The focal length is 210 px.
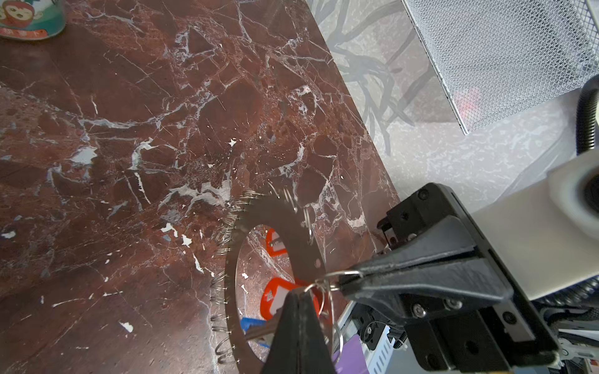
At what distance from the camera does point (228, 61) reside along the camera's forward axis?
1.152 ft

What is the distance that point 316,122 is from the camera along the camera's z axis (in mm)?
453

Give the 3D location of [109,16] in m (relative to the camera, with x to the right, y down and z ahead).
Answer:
(-0.230, -0.193, 0.257)

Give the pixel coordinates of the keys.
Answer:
[274, 296]

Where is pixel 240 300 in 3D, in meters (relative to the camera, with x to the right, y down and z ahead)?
(-0.071, 0.132, 0.258)

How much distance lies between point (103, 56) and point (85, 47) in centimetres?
1.5

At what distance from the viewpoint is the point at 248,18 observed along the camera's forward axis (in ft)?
1.353

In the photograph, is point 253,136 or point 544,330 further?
point 253,136

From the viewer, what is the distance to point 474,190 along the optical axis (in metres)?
0.534

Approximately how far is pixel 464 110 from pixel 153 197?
1.763 feet

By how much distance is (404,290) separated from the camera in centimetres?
10.1

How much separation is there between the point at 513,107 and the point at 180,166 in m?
0.590

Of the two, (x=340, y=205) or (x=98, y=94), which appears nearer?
(x=98, y=94)

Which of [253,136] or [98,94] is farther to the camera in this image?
[253,136]

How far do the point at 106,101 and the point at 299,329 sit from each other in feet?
0.970

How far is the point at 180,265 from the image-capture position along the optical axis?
9.05 inches

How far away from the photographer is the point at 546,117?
0.422 metres

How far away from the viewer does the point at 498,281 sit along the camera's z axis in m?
0.108
